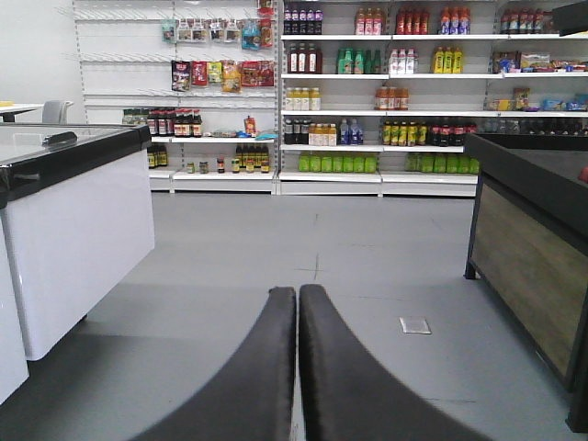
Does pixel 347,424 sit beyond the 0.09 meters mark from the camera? No.
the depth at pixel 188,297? 2.19 meters.
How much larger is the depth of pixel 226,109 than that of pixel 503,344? 2.45 meters.
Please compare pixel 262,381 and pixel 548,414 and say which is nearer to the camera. Pixel 262,381.
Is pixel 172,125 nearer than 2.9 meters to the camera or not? No.
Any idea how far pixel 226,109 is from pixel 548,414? 3.48 meters.
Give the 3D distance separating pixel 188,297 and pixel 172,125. 2.23 meters.
